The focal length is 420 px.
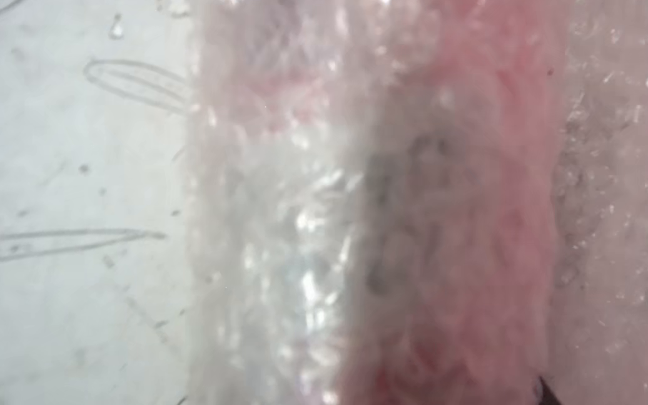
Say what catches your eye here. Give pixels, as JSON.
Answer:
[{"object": "wine bottle", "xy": [465, 56]}]

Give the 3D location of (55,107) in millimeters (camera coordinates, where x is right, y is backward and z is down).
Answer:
(-59, -100, -21)

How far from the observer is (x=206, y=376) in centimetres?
8.6

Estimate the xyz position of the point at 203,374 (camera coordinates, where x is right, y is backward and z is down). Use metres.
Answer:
(-0.021, -0.087, 0.029)

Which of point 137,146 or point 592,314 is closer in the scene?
point 137,146

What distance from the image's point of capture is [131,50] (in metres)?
0.10

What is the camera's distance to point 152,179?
105mm

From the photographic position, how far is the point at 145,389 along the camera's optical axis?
116mm

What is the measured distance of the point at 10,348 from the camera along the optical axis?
0.361 feet

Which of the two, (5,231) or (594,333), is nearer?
(5,231)

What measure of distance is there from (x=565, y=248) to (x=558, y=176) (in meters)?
0.02

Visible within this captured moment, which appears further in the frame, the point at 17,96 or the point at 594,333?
the point at 594,333

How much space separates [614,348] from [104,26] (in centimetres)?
16.8

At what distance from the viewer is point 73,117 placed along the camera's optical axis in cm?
10.1

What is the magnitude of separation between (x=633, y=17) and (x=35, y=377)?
181 mm

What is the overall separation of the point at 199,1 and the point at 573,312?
13.4cm

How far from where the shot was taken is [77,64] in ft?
0.32

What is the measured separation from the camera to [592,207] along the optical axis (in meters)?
0.12
